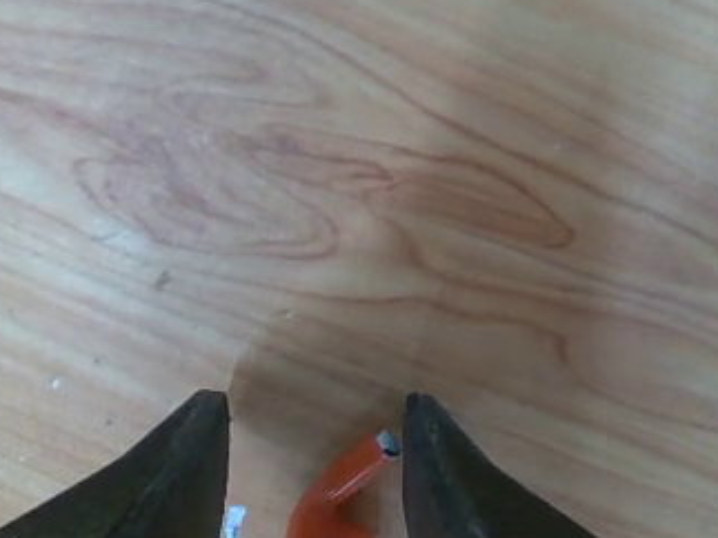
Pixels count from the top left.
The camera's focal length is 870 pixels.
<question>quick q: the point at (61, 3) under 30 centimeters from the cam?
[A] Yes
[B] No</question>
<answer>[A] Yes</answer>
